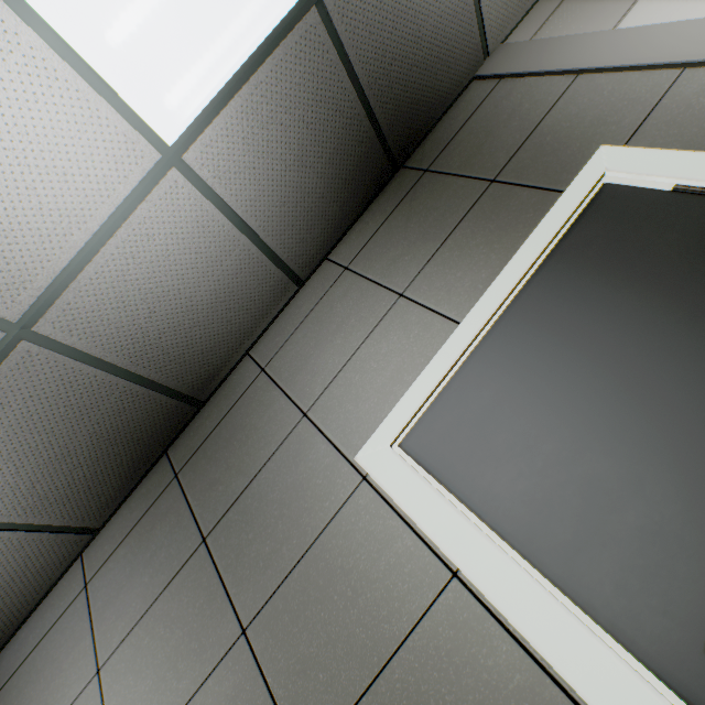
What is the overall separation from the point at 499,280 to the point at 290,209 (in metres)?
1.21

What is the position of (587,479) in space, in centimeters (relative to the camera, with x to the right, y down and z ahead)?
(76, 41, 114)

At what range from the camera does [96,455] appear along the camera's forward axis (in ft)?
6.48

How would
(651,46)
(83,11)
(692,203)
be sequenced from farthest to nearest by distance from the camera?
1. (651,46)
2. (692,203)
3. (83,11)

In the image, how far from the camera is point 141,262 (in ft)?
5.51

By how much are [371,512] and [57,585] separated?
221 centimetres

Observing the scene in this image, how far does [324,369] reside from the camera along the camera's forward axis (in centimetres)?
192

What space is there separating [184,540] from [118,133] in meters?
1.93

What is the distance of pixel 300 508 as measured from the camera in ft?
5.31

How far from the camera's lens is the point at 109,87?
4.45ft

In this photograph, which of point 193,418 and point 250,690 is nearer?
point 250,690

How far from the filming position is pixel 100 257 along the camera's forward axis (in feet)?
5.16

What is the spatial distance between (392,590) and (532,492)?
615 mm

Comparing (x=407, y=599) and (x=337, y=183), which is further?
(x=337, y=183)

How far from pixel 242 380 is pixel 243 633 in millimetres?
1265

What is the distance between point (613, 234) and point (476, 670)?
1.67 meters

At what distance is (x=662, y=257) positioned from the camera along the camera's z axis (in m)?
1.33

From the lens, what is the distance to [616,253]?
142 centimetres

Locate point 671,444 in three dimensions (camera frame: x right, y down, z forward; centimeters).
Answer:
(98, 28, 108)

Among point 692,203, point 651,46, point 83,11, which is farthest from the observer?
point 651,46

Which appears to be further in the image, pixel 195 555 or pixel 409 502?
pixel 195 555

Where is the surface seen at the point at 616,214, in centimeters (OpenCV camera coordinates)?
(112, -59, 149)

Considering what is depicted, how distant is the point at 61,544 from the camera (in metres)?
2.09
